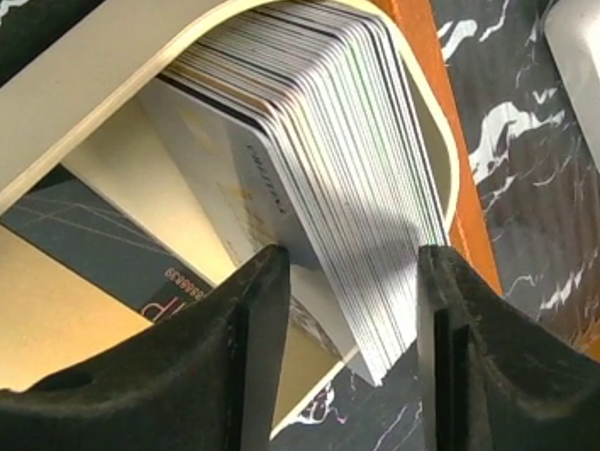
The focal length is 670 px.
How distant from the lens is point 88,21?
0.139m

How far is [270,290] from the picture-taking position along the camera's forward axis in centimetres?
12.8

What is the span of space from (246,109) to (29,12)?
0.189 feet

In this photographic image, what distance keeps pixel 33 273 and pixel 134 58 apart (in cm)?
7.1

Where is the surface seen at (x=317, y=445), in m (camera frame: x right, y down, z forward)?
(0.008, 0.088, 0.274)

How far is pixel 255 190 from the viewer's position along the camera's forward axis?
0.138 m

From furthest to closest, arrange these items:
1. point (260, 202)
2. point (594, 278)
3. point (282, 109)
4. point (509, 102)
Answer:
point (594, 278) > point (509, 102) > point (260, 202) > point (282, 109)

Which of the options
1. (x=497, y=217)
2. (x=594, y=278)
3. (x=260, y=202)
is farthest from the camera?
(x=594, y=278)

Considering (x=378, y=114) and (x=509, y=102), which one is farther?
(x=509, y=102)

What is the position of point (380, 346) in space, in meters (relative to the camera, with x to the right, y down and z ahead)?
(0.020, 0.030, 0.166)

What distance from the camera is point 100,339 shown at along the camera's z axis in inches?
7.29

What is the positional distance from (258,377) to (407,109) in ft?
0.194

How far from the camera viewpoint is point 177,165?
0.557ft

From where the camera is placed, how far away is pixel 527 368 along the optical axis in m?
0.076

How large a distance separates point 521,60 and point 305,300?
12.8cm

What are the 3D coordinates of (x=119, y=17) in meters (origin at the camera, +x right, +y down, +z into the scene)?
(-0.035, -0.040, 0.132)

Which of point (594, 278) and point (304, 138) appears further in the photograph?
point (594, 278)

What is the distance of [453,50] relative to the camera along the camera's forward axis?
21.0 centimetres

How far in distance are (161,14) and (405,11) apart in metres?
0.066

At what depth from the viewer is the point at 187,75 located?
0.127 m

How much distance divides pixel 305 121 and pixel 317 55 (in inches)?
0.47

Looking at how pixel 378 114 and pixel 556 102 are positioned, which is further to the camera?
pixel 556 102

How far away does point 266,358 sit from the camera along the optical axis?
12.6 cm
